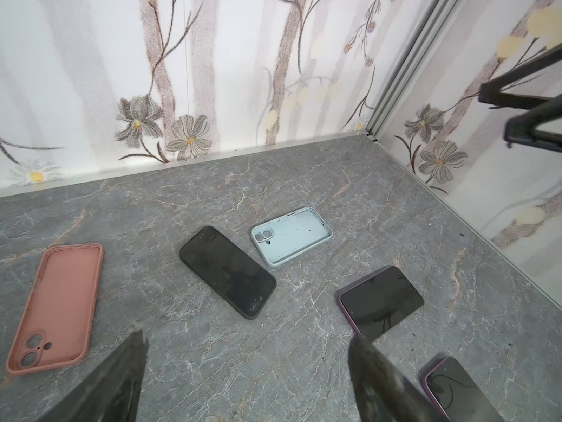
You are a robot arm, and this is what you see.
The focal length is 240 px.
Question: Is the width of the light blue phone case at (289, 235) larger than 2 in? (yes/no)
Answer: yes

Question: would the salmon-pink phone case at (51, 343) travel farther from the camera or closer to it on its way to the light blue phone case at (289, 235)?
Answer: farther

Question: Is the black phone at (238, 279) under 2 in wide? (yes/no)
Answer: no

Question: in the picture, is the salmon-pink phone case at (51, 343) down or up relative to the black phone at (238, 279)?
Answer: down

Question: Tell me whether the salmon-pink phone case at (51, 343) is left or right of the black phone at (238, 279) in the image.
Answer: left

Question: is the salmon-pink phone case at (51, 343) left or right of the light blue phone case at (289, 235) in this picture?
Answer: left

